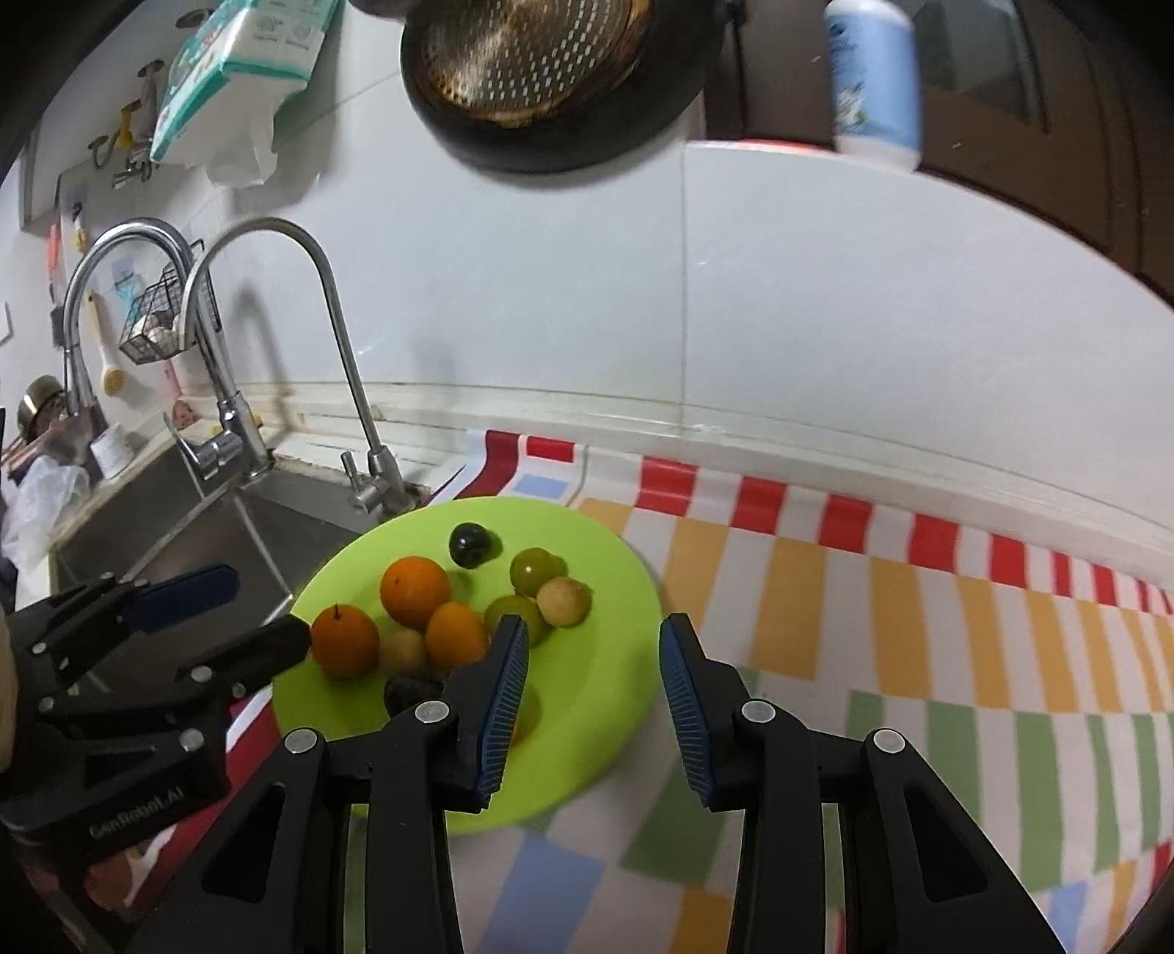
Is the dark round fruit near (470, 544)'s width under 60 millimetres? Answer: Yep.
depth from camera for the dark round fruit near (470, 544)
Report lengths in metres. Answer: 0.265 metres.
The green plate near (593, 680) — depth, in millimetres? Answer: 202 millimetres.
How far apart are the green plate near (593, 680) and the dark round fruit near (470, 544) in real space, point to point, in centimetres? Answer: 11.3 centimetres.
